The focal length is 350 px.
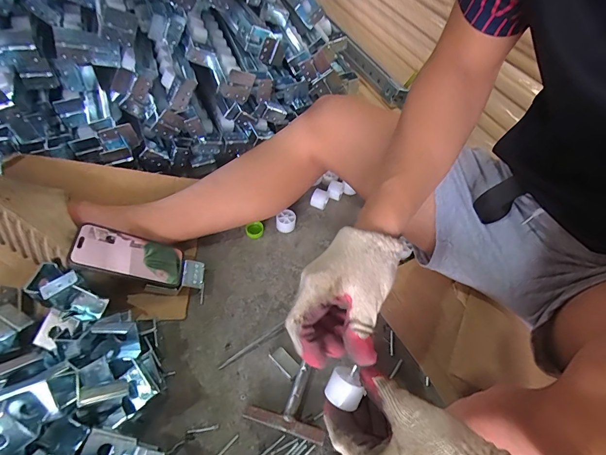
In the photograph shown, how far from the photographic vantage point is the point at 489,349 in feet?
1.64

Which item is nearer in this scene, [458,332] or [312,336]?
[312,336]

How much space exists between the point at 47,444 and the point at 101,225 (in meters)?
0.27

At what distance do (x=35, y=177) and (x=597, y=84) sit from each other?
0.66 metres

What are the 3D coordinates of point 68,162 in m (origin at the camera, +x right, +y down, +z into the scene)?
(-0.368, -0.102, 0.555)

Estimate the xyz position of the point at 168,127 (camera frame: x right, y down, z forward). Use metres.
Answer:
(-0.236, -0.176, 0.620)

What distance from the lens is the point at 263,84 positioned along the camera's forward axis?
1.985ft

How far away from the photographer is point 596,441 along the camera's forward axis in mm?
229

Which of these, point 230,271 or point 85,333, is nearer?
point 85,333

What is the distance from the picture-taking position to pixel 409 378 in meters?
0.50

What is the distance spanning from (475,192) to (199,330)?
0.44 metres

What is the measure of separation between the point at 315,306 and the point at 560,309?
0.840 feet

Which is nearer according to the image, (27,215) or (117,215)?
(27,215)

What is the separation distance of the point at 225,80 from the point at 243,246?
27.9cm

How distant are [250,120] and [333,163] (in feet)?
0.63

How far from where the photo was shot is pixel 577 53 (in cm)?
23.2

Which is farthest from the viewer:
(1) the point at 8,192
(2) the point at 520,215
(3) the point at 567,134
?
(1) the point at 8,192

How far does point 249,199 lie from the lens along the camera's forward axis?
57.1 cm

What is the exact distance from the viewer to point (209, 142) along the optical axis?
0.65 meters

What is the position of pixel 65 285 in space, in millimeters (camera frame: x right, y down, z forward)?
(-316, 77, 471)

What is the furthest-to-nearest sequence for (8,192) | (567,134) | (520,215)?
(8,192), (520,215), (567,134)

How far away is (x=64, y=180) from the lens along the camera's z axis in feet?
1.77

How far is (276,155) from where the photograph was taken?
0.56 metres
